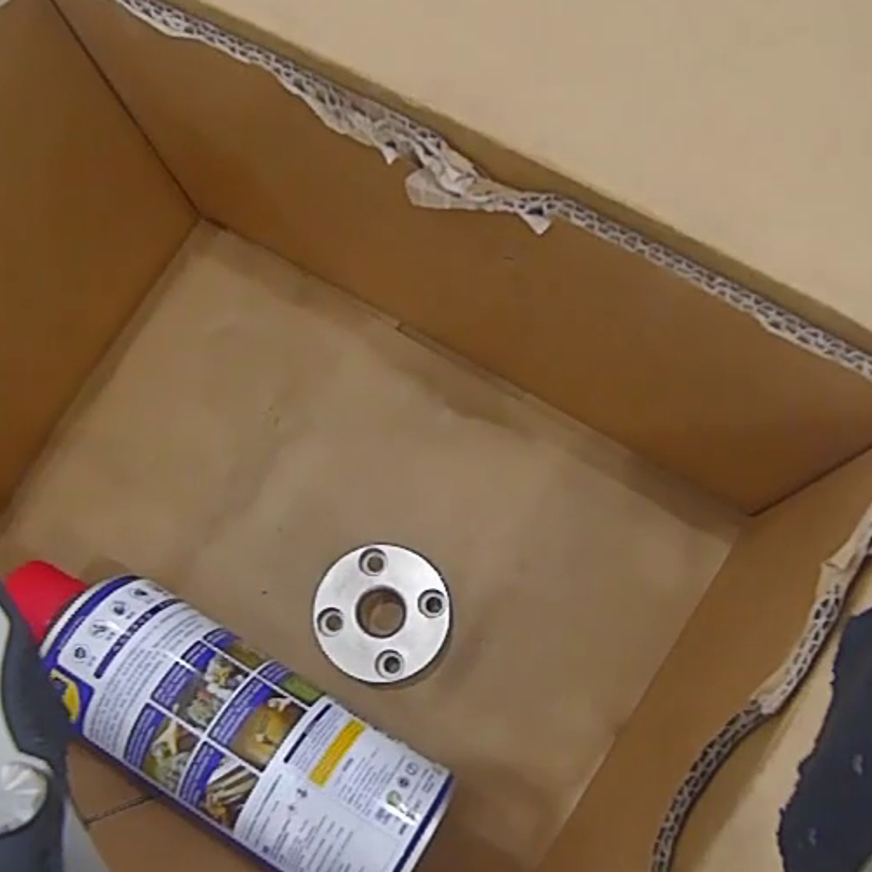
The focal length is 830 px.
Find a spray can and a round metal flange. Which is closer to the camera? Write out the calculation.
Spray can: pixel (249, 749), depth ≈ 29.0 cm
Round metal flange: pixel (382, 615), depth ≈ 35.1 cm
Depths: 29.0 < 35.1
Answer: spray can
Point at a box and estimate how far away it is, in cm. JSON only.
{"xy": [458, 136], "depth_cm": 22.1}
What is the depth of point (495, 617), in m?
0.353
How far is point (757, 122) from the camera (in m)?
0.208
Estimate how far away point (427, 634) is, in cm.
33.0
